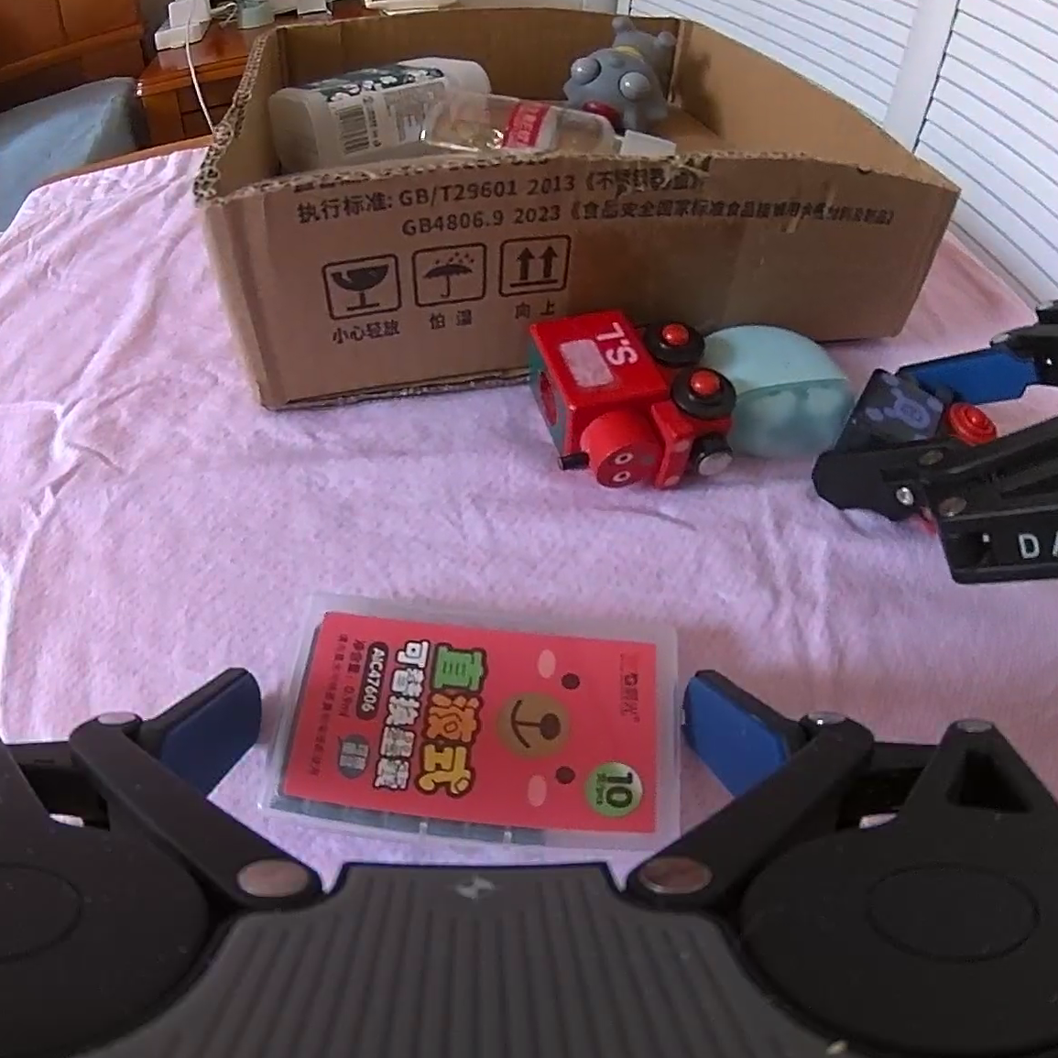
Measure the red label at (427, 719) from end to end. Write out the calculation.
True size ≈ 7.9 cm
Edge pixels: (298, 707), (656, 742)
Size in pixels = √((656 − 298)² + (742 − 707)²) = 360 px
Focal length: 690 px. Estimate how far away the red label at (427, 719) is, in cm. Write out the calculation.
Distance from the camera = focal length × true size / size in pixels = 690 × 7.9 / 360 = 15.1 cm
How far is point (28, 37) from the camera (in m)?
0.666
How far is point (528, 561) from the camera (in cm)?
17.7
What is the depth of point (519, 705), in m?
0.144
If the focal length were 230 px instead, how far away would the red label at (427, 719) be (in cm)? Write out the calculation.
Distance from the camera = focal length × true size / size in pixels = 230 × 7.9 / 360 = 5.0 cm
